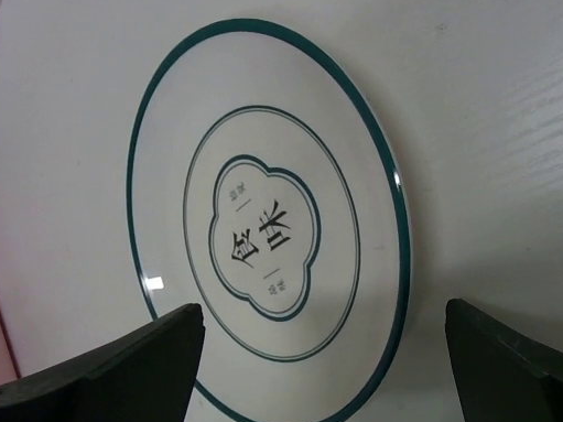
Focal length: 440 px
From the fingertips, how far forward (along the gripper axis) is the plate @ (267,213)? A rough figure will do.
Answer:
Around 6 centimeters
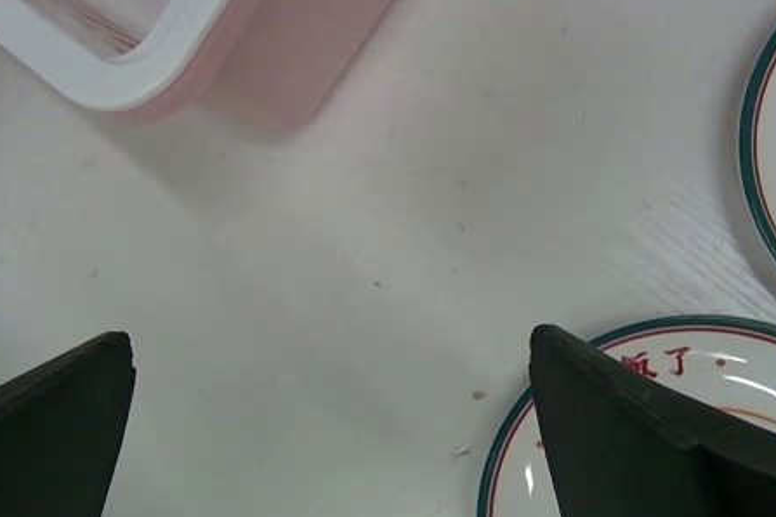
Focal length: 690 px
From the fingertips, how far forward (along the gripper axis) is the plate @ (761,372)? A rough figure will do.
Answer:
Around 6 centimeters
